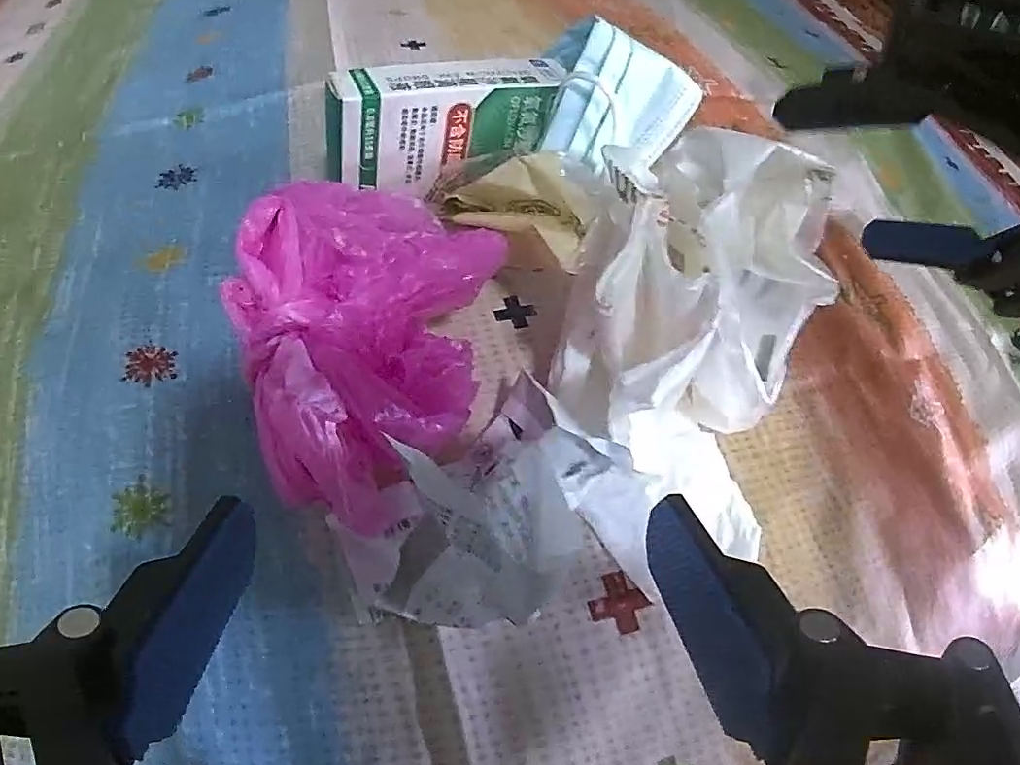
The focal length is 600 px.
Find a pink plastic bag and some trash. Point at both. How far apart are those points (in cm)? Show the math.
Pink plastic bag: pixel (343, 282), depth ~ 16.3 cm
Trash: pixel (698, 282), depth ~ 14.9 cm
Gap in the image plane ~ 9.6 cm
Depth gap = 16.3 - 14.9 = 1.4 cm
Straight-line distance = sqrt(gap in the image plane**2 + depth gap**2) = sqrt(9.6**2 + 1.4**2) = 9.7 cm
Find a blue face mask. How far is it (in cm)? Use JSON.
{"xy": [629, 98], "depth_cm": 22.0}
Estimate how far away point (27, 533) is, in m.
0.163
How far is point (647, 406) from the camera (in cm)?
14.2
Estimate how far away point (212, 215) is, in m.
0.256
